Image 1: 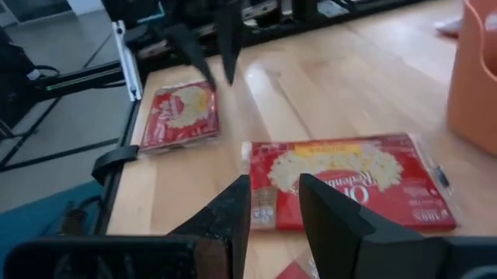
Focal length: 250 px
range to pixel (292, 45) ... 0.49 m
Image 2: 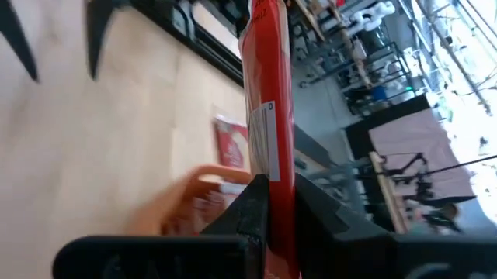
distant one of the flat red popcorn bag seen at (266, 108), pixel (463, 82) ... pixel (463, 82)
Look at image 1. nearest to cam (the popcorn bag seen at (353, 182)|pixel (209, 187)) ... the popcorn bag seen at (353, 182)
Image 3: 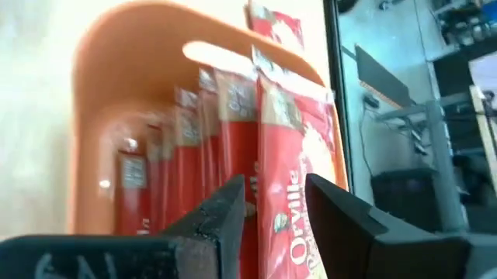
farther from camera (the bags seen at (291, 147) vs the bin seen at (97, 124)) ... the bin
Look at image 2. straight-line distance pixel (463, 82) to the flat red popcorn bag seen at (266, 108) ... 5.31 m
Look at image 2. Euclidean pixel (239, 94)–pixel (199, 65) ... 0.14 m
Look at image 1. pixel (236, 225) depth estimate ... 0.06 m
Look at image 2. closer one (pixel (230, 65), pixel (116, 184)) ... pixel (116, 184)
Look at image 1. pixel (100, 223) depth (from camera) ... 0.25 m
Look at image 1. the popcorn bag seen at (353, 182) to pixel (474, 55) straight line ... 0.13 m
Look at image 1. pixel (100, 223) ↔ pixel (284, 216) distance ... 0.18 m
